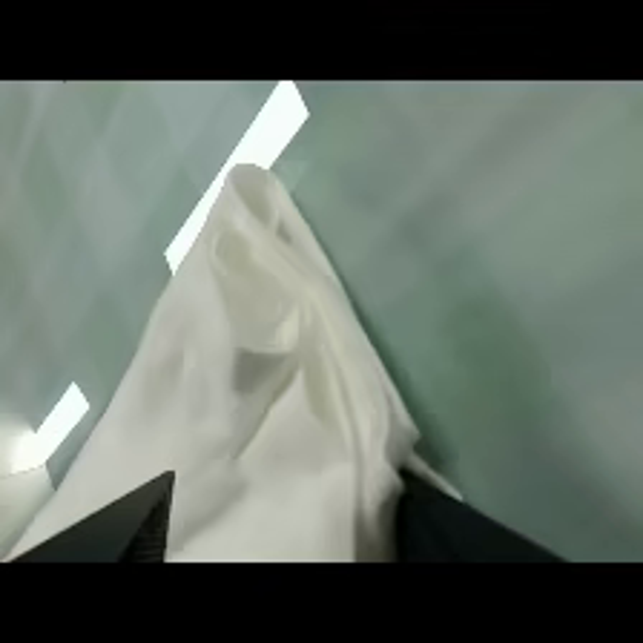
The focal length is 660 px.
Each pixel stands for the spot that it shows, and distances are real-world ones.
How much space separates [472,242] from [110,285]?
0.164 meters

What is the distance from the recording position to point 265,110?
0.587ft

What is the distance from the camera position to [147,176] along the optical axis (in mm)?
228

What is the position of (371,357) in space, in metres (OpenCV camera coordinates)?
(0.023, 0.000, 0.164)

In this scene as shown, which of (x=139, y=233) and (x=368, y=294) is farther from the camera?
(x=139, y=233)

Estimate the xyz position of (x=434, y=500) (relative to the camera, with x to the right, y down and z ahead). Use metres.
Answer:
(0.037, 0.034, 0.157)

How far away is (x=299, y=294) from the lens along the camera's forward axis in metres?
0.172

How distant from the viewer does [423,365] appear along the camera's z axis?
15.5 centimetres

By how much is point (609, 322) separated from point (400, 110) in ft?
0.212

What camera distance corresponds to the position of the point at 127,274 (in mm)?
251

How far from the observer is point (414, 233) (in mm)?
150

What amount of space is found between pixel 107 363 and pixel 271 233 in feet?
0.415

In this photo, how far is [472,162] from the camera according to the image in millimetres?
136

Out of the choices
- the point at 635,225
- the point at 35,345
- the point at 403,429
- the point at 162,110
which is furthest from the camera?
the point at 35,345

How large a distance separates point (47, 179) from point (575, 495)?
0.245 meters

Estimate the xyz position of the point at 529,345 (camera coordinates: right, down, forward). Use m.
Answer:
(0.051, -0.002, 0.134)

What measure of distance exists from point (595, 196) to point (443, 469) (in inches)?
2.76

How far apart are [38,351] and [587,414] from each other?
271 mm

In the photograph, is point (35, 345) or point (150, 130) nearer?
point (150, 130)

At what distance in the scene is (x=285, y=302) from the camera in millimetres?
174

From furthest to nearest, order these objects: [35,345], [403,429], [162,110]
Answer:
[35,345] > [162,110] > [403,429]

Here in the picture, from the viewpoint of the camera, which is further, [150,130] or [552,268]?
[150,130]

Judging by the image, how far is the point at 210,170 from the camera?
0.201 meters
